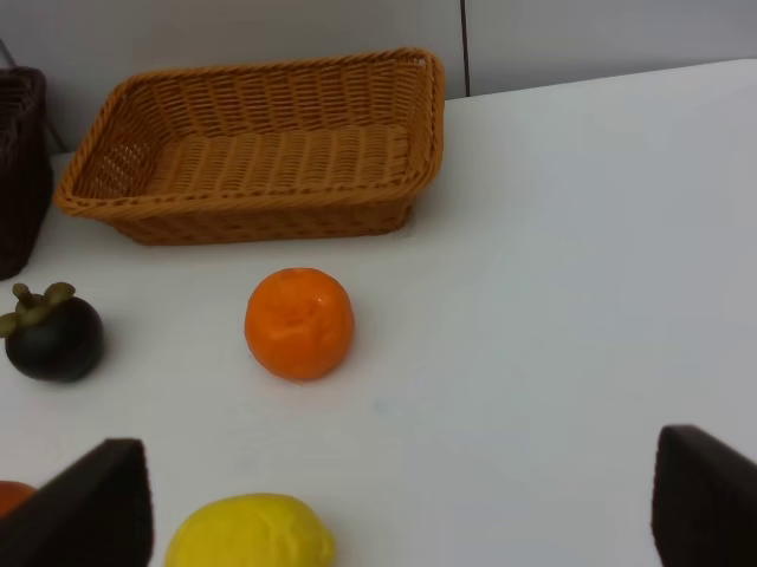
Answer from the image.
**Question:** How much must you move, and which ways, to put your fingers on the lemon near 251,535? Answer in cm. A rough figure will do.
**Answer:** 6 cm to the left, then 17 cm down, then 17 cm forward

